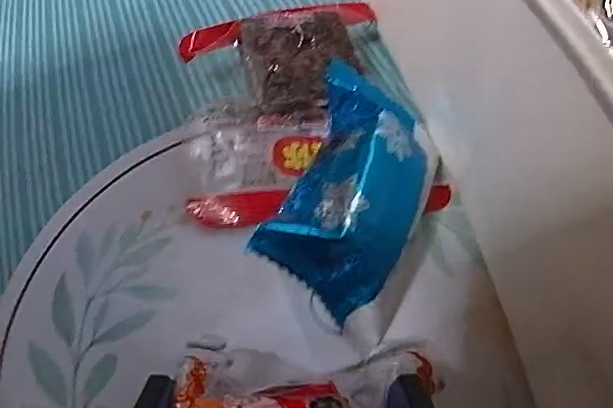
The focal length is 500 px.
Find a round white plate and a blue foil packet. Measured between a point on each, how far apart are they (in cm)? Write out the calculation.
Round white plate: at (107, 300), depth ≈ 14.5 cm
Blue foil packet: at (342, 230), depth ≈ 12.9 cm
Gap across the image ≈ 7.2 cm
Depth gap = 14.5 - 12.9 = 1.6 cm
Distance = sqrt(gap across the image^2 + depth gap^2) = sqrt(7.2^2 + 1.6^2) = 7.4 cm
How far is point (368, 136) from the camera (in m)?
0.13
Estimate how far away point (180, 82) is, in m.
0.18
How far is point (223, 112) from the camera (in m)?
0.17
